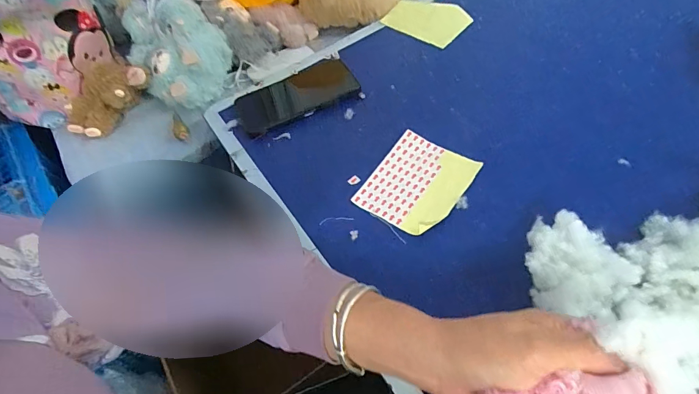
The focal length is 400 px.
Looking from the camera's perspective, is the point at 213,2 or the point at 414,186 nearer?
the point at 414,186

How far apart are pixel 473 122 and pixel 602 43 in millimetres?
229

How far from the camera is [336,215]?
1.428 feet

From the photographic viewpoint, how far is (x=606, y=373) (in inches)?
9.24

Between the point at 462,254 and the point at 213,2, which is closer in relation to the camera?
the point at 462,254

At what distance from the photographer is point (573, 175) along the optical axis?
43.5 cm

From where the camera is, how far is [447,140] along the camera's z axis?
48.3 centimetres

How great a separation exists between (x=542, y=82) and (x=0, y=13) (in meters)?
0.691

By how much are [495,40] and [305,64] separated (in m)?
0.277

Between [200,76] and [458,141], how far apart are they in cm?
37.1

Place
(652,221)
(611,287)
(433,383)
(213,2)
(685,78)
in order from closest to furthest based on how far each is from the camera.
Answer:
(433,383)
(611,287)
(652,221)
(685,78)
(213,2)

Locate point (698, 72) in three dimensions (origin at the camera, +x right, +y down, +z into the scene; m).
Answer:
(0.437, -0.156, 0.497)

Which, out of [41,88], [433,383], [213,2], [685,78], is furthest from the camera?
[213,2]

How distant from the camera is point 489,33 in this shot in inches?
22.74

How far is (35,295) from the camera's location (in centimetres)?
20.7

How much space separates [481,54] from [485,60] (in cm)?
1.6

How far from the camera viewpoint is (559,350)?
0.778ft

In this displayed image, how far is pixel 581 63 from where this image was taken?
530mm

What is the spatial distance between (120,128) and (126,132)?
0.44 inches

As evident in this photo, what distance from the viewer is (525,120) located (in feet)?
1.631

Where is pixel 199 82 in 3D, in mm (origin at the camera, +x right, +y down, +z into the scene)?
(-215, -164, 569)

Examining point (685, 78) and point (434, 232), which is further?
point (685, 78)

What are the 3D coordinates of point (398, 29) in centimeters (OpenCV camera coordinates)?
(7.6, -26.2, 62.3)
